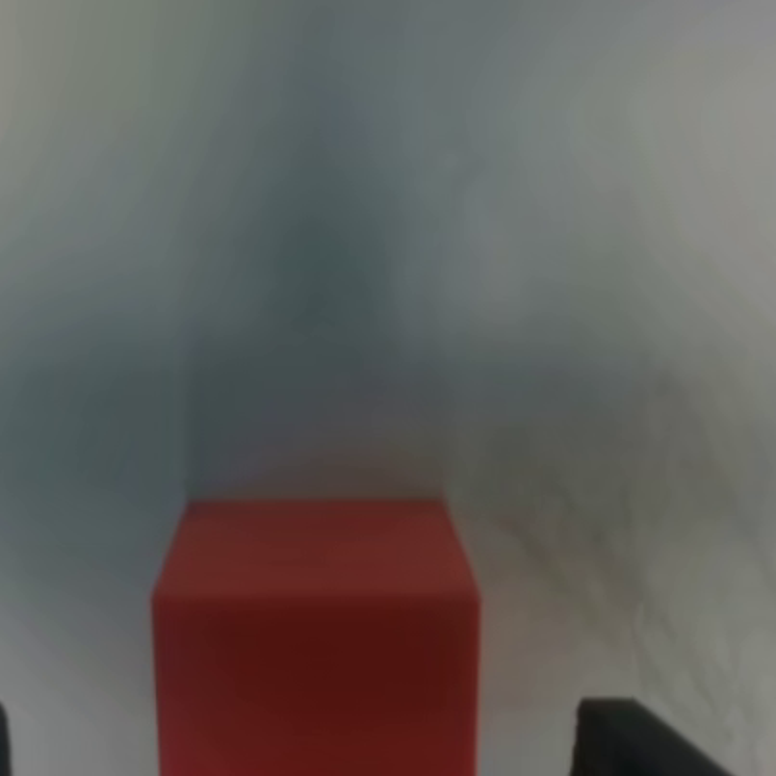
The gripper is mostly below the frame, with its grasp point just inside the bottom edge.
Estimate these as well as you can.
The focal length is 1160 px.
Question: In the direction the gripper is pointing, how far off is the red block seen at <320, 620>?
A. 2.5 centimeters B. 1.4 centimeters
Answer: A.

